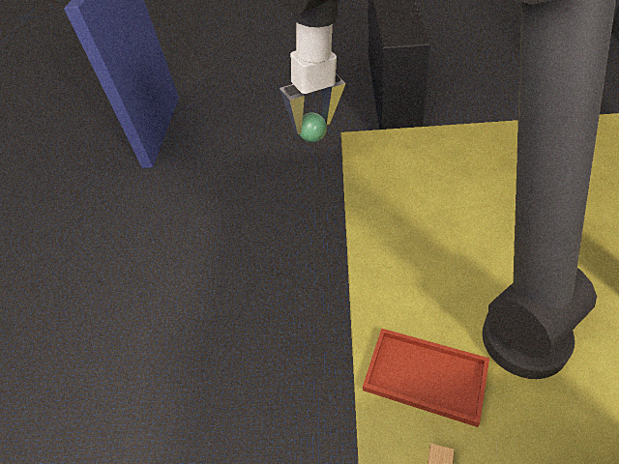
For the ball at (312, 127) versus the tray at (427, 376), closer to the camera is the tray.
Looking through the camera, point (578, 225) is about 50.2 cm away.
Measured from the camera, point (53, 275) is 187.7 cm away.
